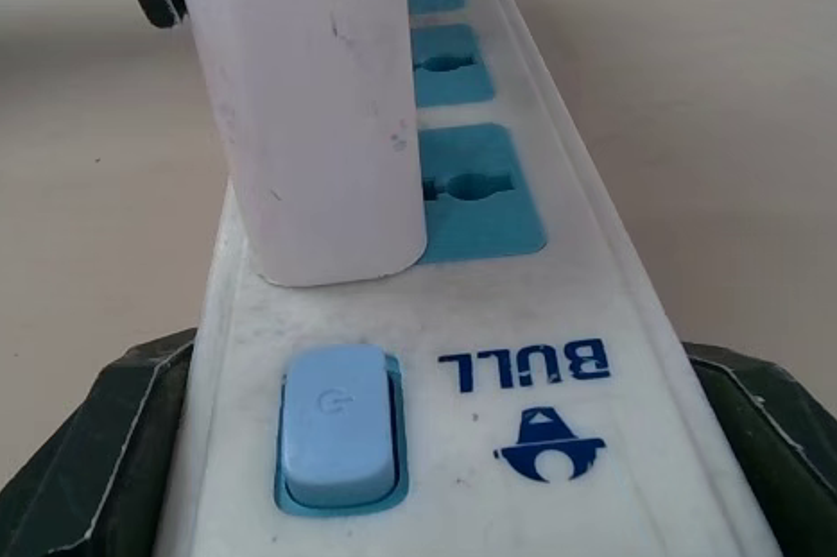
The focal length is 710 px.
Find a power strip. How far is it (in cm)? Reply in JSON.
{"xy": [635, 536], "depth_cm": 6.2}
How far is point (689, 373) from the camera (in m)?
0.07
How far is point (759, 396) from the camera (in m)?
0.07
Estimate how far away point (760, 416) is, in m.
0.07
